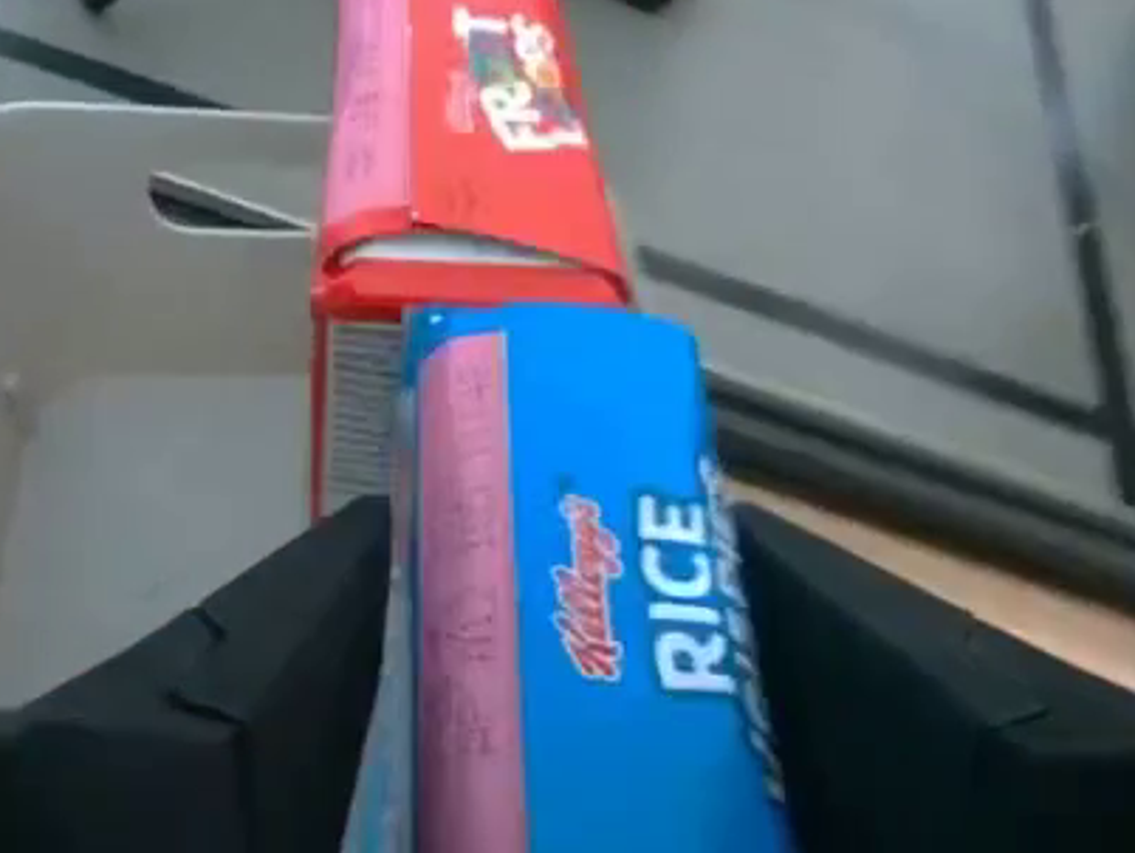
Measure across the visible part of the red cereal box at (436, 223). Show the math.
Actual span ≈ 3.8 cm
Edges: (320, 223), (614, 223)
Span in pixels = 614 − 320 = 294 px
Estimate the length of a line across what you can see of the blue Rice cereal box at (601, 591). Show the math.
Actual span ≈ 3.1 cm
Edges: (413, 596), (740, 589)
Span in pixels = √((740 − 413)² + (596 − 589)²) = 327 px
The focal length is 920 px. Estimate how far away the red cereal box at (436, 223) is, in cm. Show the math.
Depth = focal length × actual span / span in pixels = 920 × 3.8 / 294 = 11.9 cm
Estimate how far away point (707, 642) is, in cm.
8.3
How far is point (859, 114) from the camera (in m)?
1.997
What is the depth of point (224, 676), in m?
0.064
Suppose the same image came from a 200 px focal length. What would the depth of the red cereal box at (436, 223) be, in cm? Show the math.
Depth = focal length × actual span / span in pixels = 200 × 3.8 / 294 = 2.6 cm
